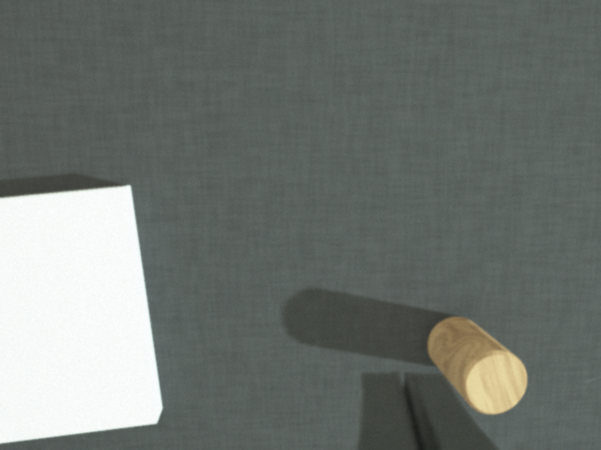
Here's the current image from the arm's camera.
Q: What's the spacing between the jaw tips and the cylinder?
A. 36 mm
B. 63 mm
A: B.
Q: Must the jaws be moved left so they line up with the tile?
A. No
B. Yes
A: B.
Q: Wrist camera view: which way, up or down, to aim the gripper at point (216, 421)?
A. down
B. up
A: A.
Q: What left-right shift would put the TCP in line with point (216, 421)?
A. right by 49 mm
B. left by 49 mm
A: B.
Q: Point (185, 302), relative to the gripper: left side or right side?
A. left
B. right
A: A.
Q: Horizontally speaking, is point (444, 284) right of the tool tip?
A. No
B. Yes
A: B.
